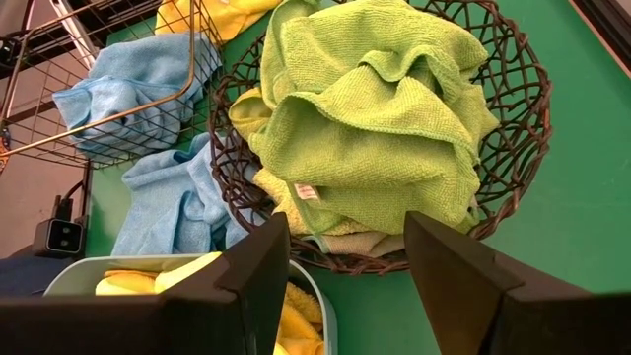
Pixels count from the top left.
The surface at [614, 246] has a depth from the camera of 30.7 cm.
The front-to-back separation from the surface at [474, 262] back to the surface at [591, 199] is 25.7 cm.
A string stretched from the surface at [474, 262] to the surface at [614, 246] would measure 35.4 cm.
